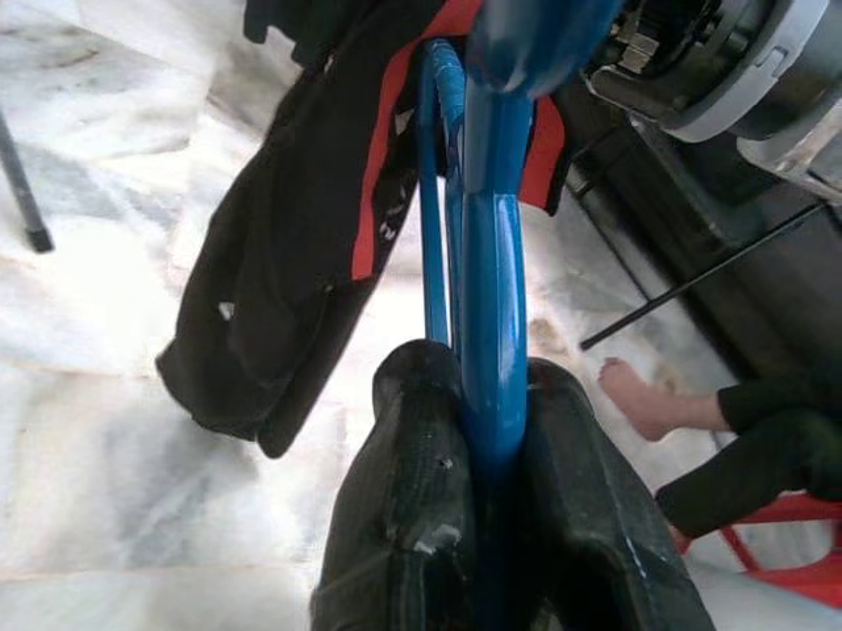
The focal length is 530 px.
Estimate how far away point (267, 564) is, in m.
0.731
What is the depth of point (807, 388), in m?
0.860
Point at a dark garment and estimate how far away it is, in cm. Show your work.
Position in the image: (784, 420)
Edge pixels: (738, 386), (767, 503)
Span in the image = sqrt((767 - 738)**2 + (503 - 386)**2) = 121 px
Actual span ~ 19.5 cm
Distance from the camera = focal length * actual span / span in the image = 530 * 19.5 / 121 = 85.4 cm
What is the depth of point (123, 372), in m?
0.747
